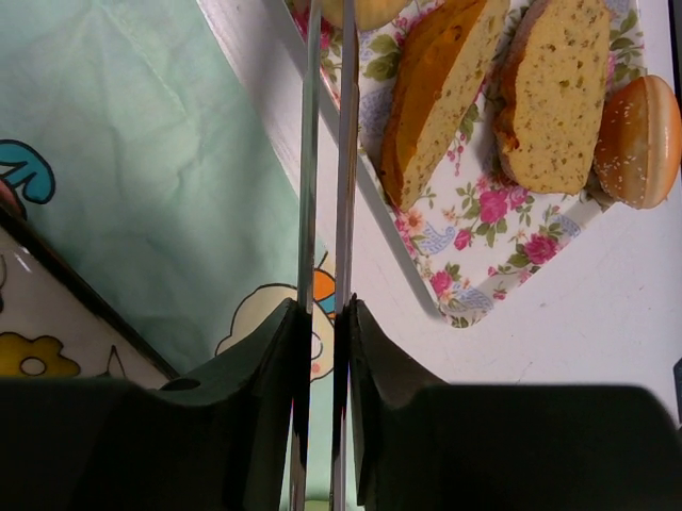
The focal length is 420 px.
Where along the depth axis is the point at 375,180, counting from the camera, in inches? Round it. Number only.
8
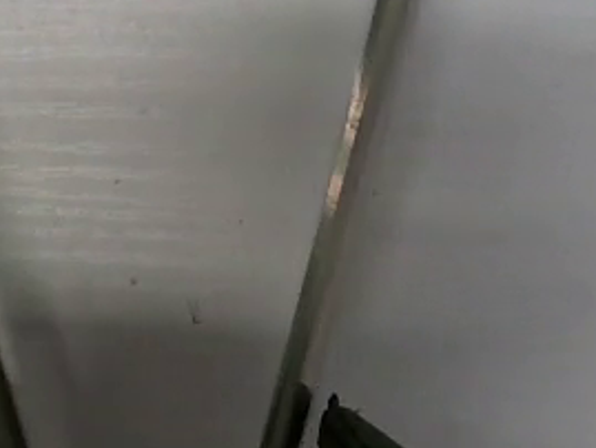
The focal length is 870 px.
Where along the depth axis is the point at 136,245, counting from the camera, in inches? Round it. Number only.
6
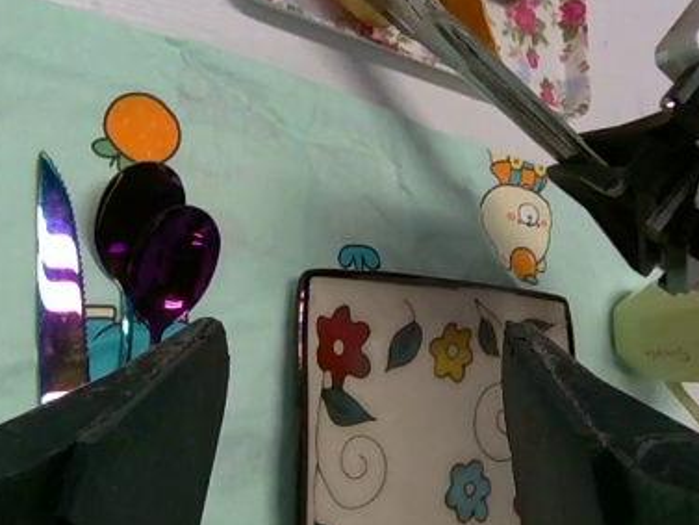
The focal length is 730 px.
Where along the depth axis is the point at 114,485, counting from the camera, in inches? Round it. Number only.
4
